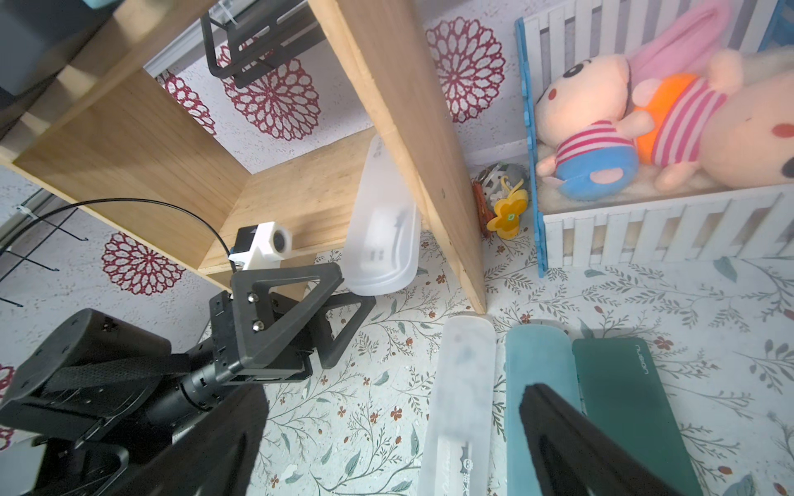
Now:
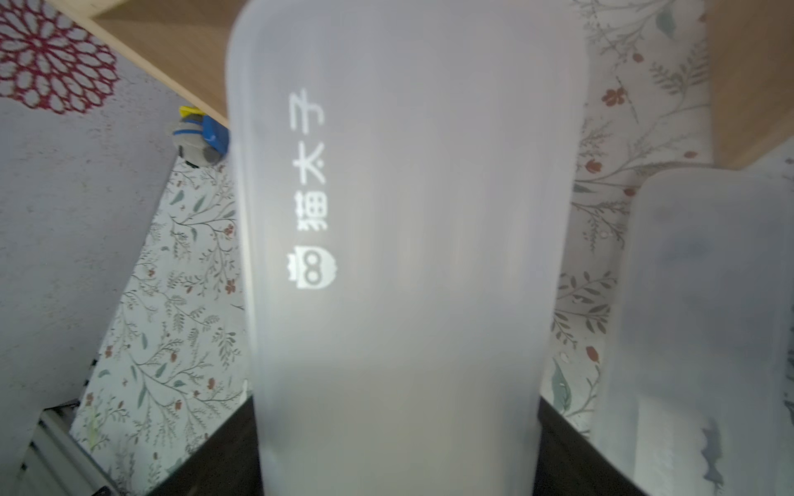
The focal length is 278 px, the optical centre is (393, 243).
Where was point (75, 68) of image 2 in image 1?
[164, 267]
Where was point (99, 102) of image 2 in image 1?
[171, 285]
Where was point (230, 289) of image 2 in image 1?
hidden
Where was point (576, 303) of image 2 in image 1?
[422, 390]
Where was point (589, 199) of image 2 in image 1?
[430, 331]
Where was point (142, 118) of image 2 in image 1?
[194, 290]
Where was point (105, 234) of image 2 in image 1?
hidden
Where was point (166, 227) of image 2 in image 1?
hidden
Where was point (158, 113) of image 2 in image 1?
[204, 286]
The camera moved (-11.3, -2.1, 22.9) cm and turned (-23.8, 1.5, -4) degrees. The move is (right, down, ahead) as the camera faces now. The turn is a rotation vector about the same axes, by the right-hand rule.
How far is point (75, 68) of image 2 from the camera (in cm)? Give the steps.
Same point in image 1: (164, 267)
Lens distortion: small, but non-square pixels can throw off triangulation
Depth by eye: about 43.2 cm
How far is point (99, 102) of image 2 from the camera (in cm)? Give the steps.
Same point in image 1: (171, 285)
Lens distortion: small, but non-square pixels can throw off triangulation
Depth by eye: about 46.0 cm
